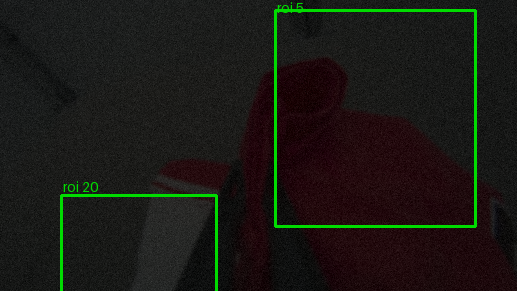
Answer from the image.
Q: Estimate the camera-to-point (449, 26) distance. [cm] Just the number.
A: 28.1
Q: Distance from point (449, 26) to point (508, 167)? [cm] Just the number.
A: 19.4
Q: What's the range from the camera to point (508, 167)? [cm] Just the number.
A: 16.4
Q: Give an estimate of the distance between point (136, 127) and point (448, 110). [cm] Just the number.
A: 34.6
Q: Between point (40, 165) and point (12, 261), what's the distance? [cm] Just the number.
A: 15.7
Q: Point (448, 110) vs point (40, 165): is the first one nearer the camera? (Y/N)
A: Y.
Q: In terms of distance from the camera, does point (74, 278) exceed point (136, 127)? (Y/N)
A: N.
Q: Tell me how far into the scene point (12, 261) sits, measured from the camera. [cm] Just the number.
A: 25.6
